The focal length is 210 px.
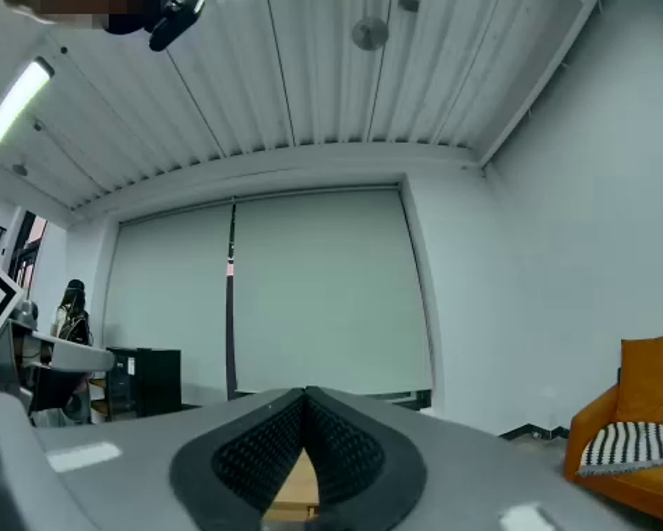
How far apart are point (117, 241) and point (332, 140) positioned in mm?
2923

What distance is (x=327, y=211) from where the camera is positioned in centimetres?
200.6

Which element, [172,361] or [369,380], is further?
[369,380]

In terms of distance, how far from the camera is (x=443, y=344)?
1.46 m

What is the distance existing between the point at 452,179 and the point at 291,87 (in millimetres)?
1706

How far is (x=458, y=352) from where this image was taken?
1.44m

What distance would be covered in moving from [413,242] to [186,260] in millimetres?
2243

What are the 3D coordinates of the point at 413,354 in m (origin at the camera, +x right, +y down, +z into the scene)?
(0.687, 0.711, 1.589)

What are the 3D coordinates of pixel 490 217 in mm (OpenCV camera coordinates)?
(1563, -486, 1821)

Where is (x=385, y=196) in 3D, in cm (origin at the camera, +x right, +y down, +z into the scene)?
(55.3, -69.7, 207.1)

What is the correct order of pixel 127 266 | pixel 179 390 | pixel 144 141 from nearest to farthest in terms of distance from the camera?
pixel 179 390 → pixel 144 141 → pixel 127 266

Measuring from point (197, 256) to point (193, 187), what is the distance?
0.72m

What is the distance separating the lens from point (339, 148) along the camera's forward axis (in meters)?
1.92

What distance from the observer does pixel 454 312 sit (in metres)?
1.54

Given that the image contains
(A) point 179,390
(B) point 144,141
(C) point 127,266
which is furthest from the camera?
(C) point 127,266

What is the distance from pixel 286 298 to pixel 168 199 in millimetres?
1732

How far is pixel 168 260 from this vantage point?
6.048ft

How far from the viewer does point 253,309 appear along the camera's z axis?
1.74 metres

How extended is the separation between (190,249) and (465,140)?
122.54 inches

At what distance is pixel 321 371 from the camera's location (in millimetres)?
1585

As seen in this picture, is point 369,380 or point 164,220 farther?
point 164,220

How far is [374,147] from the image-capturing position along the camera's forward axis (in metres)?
1.93

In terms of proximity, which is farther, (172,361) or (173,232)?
(173,232)
